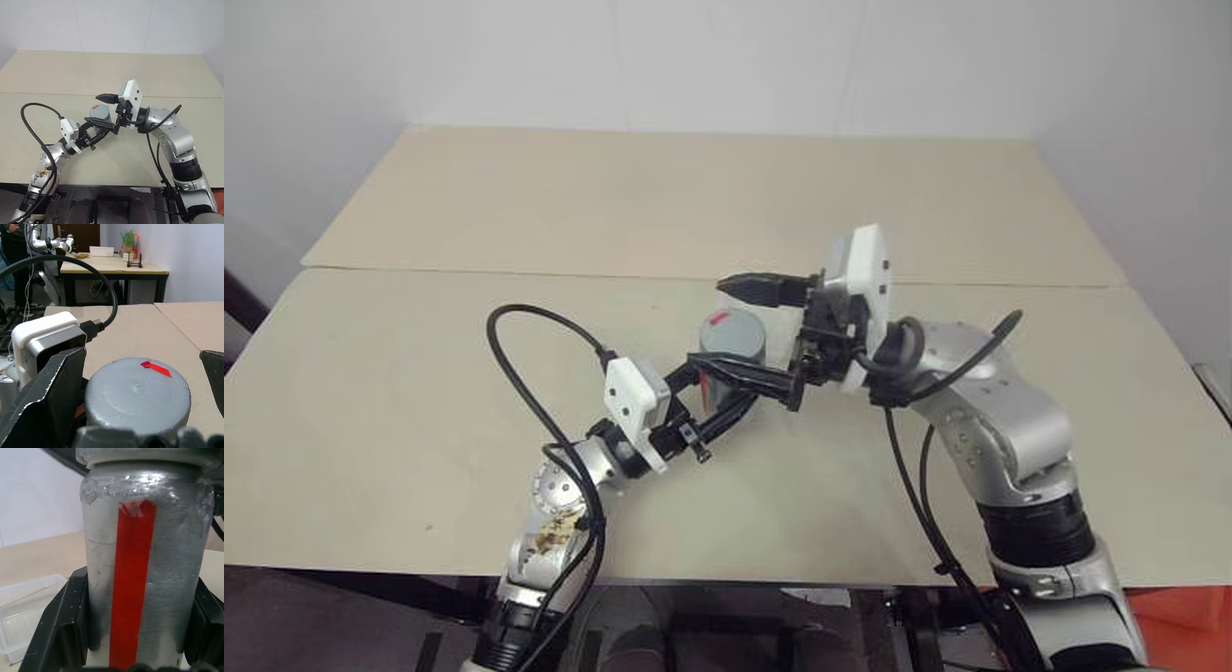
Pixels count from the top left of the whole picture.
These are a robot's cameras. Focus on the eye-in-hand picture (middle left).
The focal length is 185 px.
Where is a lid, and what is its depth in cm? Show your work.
Position in the image: (137, 391)
Edges: (87, 386), (190, 405)
Size in pixels = √((190 - 87)² + (405 - 386)²) = 105 px
True size ≈ 4.4 cm
Distance from the camera = focal length · true size / size in pixels = 185 · 4.4 / 105 = 7.8 cm
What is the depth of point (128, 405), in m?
0.070
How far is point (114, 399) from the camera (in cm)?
7.2
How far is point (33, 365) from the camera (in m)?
0.118
